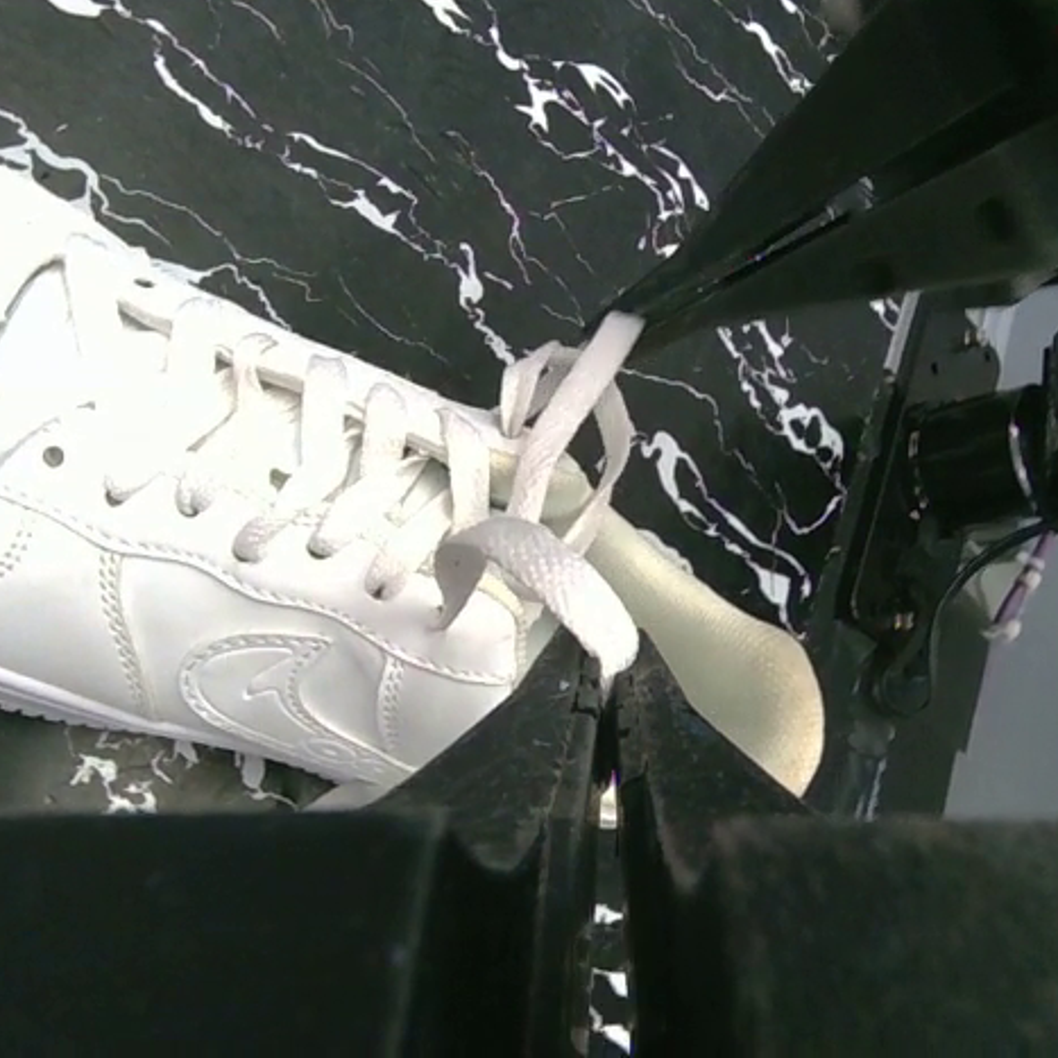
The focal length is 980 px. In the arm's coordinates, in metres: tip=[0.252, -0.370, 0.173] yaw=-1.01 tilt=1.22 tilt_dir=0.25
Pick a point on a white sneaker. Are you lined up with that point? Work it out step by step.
White sneaker: at (75, 497)
Spot straight below the gripper: (415, 664)
Gap right in the image ≈ -0.059 m
Gap up in the image ≈ 0.030 m
Image right, in the arm's axes = (cos(yaw), sin(yaw)) = (cos(-1.01), sin(-1.01)) = (0.532, -0.847)
Image up, in the arm's axes = (-sin(yaw), cos(yaw)) = (0.847, 0.532)
Move = gap right * image right + gap up * image up = -0.059 * (0.532, -0.847) + 0.030 * (0.847, 0.532) = (-0.006, 0.066) m
Goal = tip + move = (0.252, -0.370) + (-0.006, 0.066) = (0.246, -0.304) m
Length of the move = sqrt((-0.006)^2 + 0.066^2) = 0.066 m
Lined up (within 0.02 m)? 0.066 >= 0.02, so no
